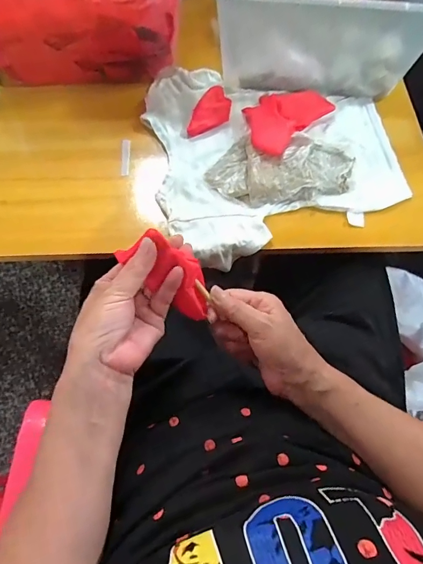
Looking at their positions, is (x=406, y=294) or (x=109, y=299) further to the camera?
(x=406, y=294)

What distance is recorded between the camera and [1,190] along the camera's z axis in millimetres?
487

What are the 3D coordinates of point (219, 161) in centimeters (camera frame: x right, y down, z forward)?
(1.1, -15.8, 51.7)

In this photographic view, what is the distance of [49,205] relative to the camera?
1.601ft

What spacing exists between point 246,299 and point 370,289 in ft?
0.655

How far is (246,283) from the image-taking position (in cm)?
49.9

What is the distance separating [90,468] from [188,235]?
0.873 feet

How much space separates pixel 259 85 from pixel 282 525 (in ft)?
1.777

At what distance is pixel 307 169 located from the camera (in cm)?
49.4

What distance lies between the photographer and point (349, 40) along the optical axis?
568 millimetres

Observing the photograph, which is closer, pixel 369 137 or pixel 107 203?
pixel 107 203

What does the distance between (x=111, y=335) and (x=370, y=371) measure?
1.033 feet

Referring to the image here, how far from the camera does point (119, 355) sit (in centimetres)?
32.1

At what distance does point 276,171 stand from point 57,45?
1.053ft

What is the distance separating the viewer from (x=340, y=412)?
34.4cm

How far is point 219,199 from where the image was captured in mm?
491

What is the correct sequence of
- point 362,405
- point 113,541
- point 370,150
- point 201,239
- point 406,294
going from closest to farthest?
point 113,541
point 362,405
point 201,239
point 370,150
point 406,294

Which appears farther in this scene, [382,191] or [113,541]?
[382,191]

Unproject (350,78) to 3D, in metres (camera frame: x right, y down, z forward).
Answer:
(0.197, -0.288, 0.557)

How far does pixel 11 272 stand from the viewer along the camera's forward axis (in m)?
0.990

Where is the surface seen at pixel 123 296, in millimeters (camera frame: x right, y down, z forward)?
(-74, 12, 328)

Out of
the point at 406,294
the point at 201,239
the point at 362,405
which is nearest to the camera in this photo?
the point at 362,405

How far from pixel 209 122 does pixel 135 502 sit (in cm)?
45.6
